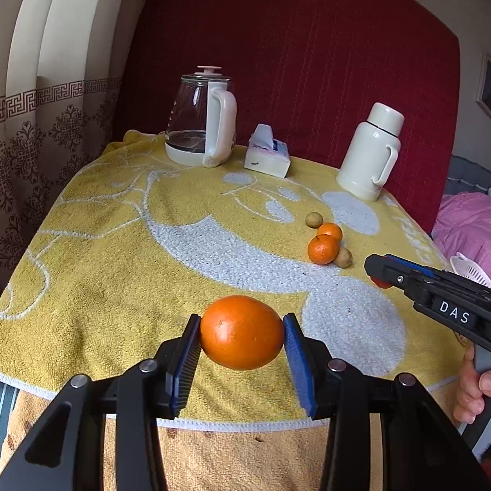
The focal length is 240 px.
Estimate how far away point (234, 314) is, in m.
0.102
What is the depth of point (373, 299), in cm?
27.7
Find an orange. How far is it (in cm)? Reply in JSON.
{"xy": [241, 331], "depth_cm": 9.8}
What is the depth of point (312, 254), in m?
0.294
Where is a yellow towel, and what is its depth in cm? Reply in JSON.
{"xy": [143, 239], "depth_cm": 26.8}
